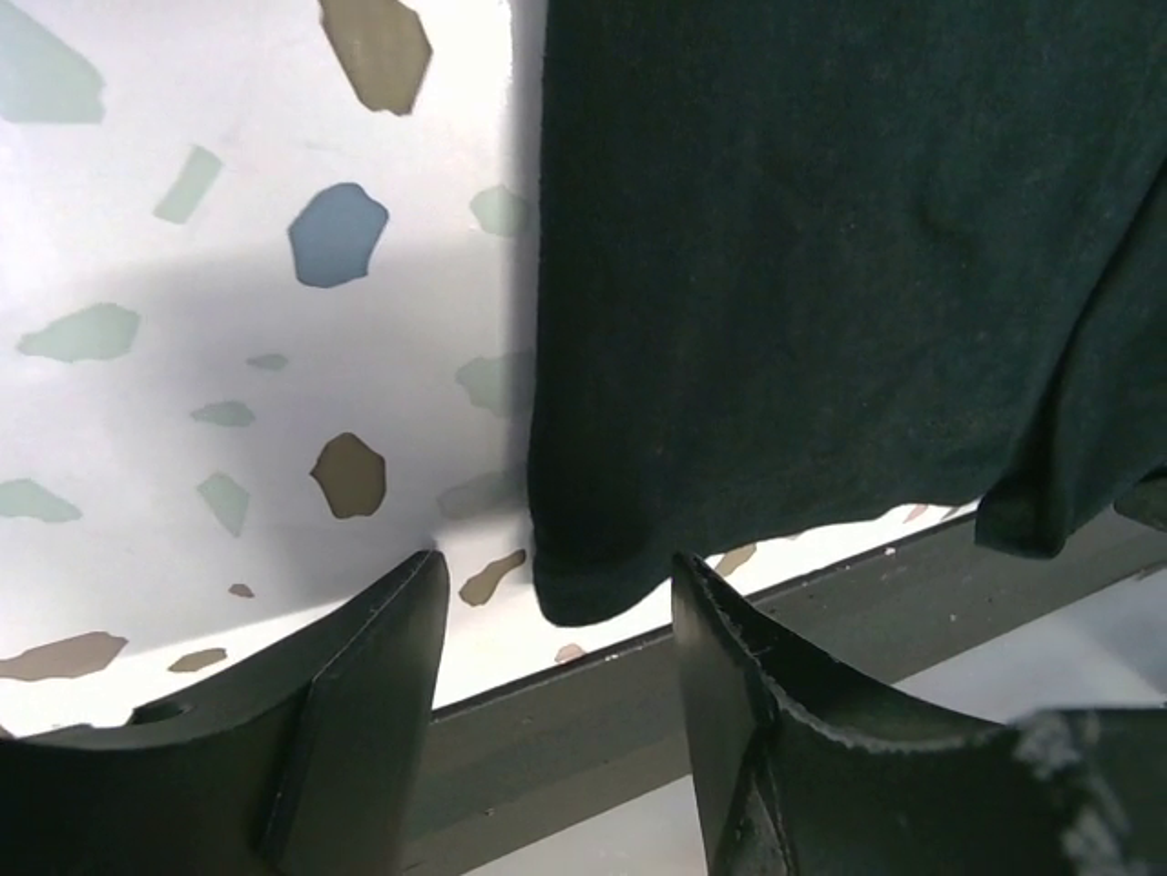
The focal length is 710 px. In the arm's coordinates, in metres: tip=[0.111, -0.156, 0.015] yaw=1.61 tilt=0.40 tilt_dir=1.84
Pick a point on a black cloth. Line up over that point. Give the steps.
Black cloth: pixel (852, 265)
Going straight down, the gripper lands at: (548, 545)
Offset right in the image ≈ 0.064 m
Offset up in the image ≈ 0.052 m
Image right, in the arm's axes = (cos(yaw), sin(yaw)) = (cos(1.61), sin(1.61)) = (-0.039, 0.999)
Image up, in the arm's axes = (-sin(yaw), cos(yaw)) = (-0.999, -0.039)
Move = offset right × image right + offset up × image up = 0.064 × (-0.039, 0.999) + 0.052 × (-0.999, -0.039) = (-0.054, 0.062) m
Goal = tip + move = (0.111, -0.156) + (-0.054, 0.062) = (0.057, -0.094) m
Length of the move = √((-0.054)² + 0.062²) = 0.082 m
Already lined up (within 0.02 m)? 0.082 ≥ 0.02, so no
